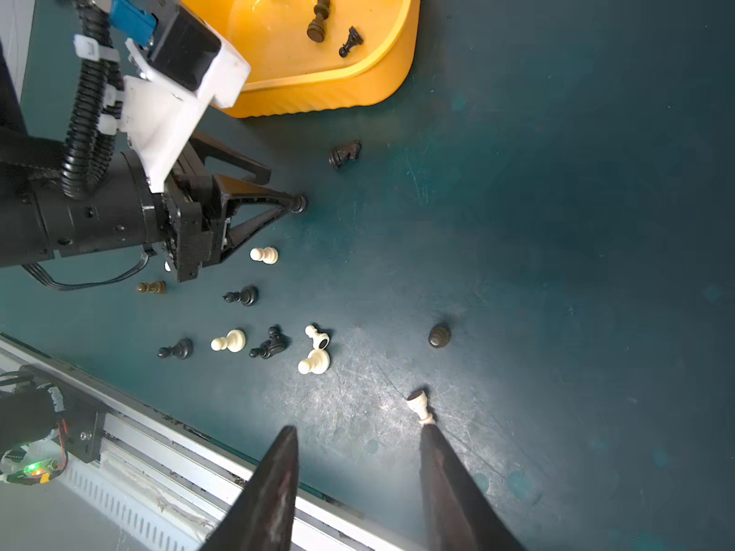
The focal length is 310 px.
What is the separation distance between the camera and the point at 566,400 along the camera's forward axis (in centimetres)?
23.3

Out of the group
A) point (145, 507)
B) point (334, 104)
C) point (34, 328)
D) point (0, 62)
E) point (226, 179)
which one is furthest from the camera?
point (34, 328)

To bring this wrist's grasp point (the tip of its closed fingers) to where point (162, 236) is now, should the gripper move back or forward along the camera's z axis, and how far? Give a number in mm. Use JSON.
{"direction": "forward", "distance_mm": 99}

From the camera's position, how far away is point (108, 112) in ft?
0.494

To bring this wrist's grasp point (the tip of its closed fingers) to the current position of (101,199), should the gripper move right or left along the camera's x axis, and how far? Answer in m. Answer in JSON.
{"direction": "left", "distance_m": 0.145}

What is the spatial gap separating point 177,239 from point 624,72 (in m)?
0.331

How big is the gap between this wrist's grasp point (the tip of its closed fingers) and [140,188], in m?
0.184

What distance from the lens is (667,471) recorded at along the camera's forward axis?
21.4 centimetres

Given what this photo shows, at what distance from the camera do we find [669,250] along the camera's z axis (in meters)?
0.219

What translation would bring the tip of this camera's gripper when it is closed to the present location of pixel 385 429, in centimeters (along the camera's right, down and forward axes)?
(2.0, 7.5, 17.6)

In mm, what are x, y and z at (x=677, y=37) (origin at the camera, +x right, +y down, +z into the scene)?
(213, -153, 225)

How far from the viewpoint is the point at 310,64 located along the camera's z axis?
31.5 cm

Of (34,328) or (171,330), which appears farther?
(34,328)

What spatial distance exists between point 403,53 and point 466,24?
0.240 feet

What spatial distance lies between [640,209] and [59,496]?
0.713m

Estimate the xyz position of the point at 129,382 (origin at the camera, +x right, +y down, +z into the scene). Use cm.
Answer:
(-30.5, 12.7, 37.6)

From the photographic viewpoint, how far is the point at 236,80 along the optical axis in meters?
0.169

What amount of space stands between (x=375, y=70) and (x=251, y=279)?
0.718ft

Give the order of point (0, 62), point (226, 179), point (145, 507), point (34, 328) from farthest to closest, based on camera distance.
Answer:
point (34, 328) > point (145, 507) > point (226, 179) > point (0, 62)

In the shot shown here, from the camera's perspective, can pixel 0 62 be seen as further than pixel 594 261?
No

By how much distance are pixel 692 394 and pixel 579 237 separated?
0.113 m

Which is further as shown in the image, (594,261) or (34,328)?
(34,328)

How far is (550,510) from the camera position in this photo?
0.232 metres

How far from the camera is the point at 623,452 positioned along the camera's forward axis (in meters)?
0.221

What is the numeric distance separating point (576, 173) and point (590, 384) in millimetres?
142

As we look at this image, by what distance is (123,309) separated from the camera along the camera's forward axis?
15.28 inches

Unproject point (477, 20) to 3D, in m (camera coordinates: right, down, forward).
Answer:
(0.093, -0.203, 0.267)
